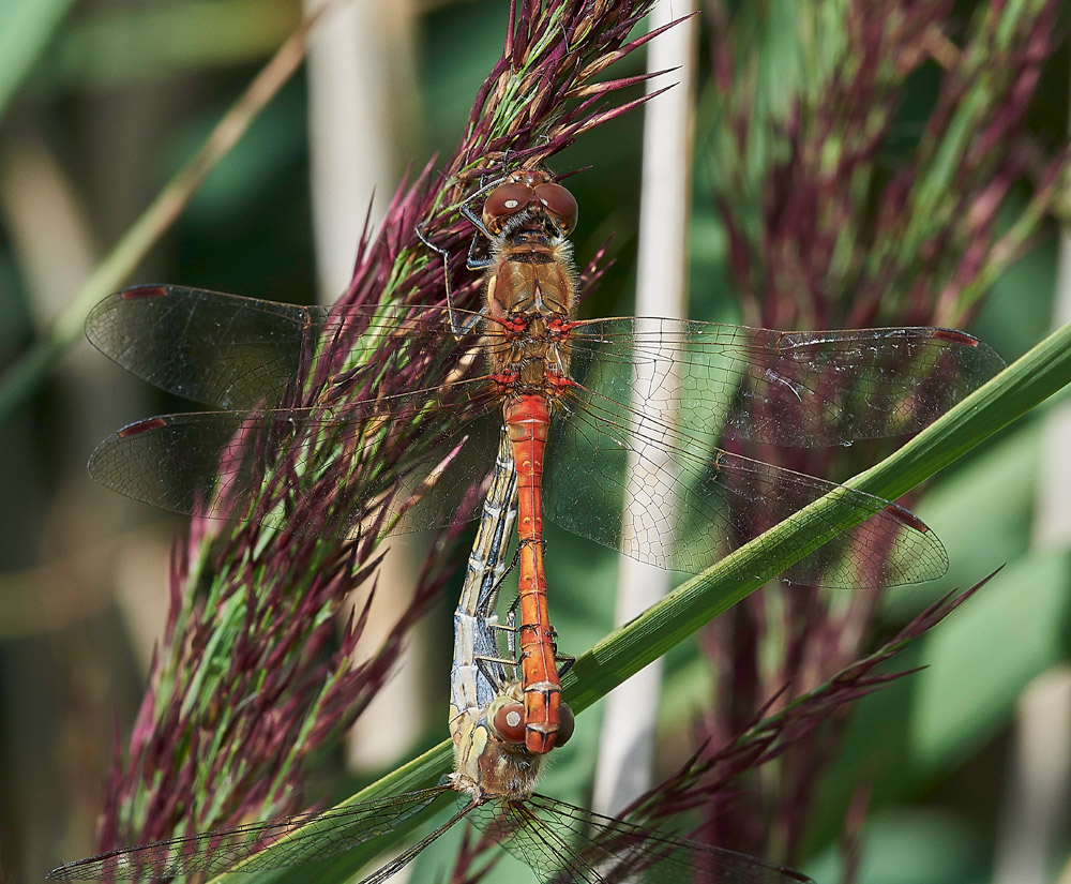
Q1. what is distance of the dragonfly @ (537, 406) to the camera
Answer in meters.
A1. 0.094

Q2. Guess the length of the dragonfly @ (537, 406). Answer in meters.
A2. 0.058

